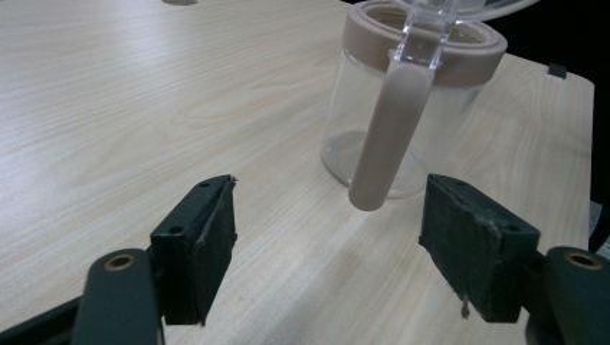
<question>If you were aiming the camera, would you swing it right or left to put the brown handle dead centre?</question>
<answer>right</answer>
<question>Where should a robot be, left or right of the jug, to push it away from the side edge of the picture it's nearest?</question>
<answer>right</answer>
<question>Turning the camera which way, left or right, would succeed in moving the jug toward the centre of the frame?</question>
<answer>right</answer>
